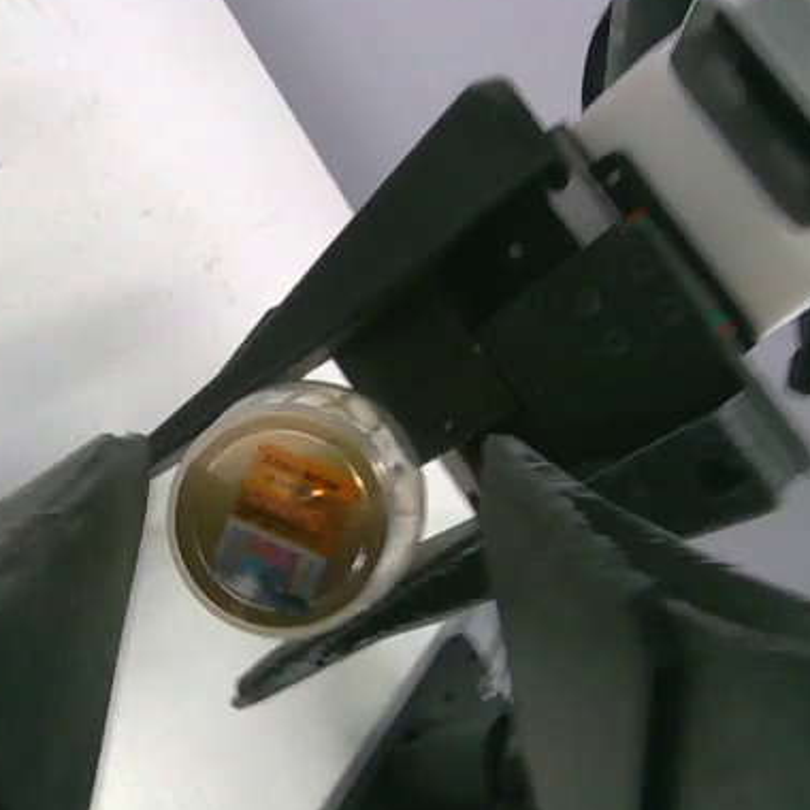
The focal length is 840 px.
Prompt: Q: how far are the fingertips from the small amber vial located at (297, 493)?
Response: 1.0 centimeters

